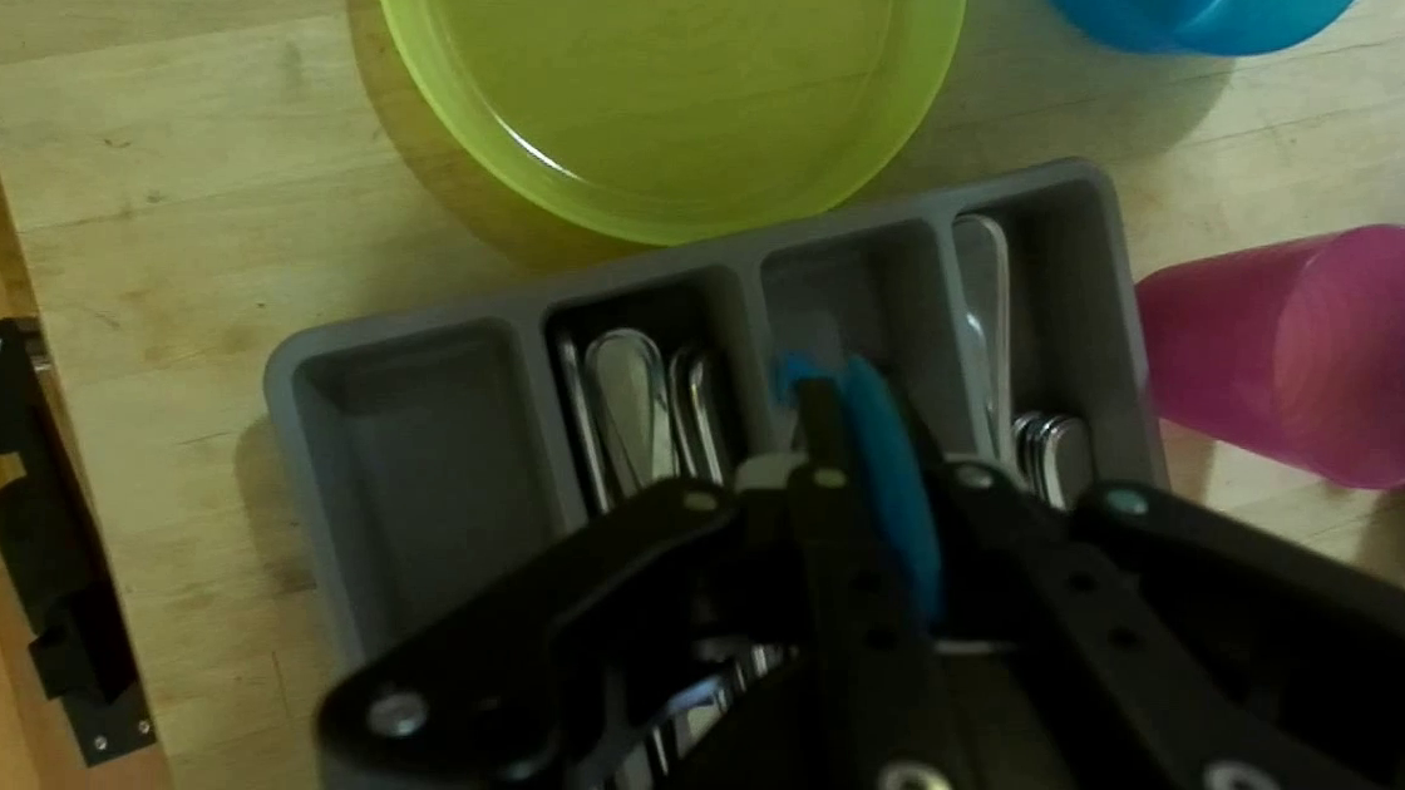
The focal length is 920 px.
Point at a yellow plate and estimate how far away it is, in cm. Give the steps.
Location: (675, 42)
Edges: (408, 65), (947, 65)
Size in pixels = 947 - 408 = 539 px
Physical size ~ 16.8 cm
Depth = focal length * physical size / size in pixels = 920 * 16.8 / 539 = 28.7 cm
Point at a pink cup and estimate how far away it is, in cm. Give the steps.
Location: (1305, 330)
Edges: (1296, 241), (1336, 482)
Size in pixels = sqrt((1336 - 1296)**2 + (482 - 241)**2) = 244 px
Physical size ~ 7.0 cm
Depth = focal length * physical size / size in pixels = 920 * 7.0 / 244 = 26.4 cm
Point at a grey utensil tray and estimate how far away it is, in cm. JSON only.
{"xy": [413, 396], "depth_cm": 28.4}
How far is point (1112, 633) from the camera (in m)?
0.089
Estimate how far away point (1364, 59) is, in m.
0.352
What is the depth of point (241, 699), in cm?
28.5
